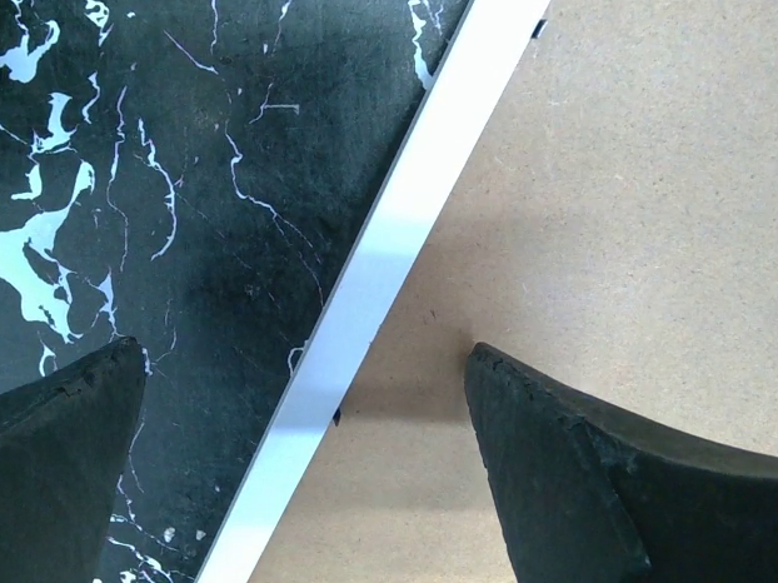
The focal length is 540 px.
The Euclidean distance from the gripper fingertips to the white strip at (468, 98) is 3.1 in.
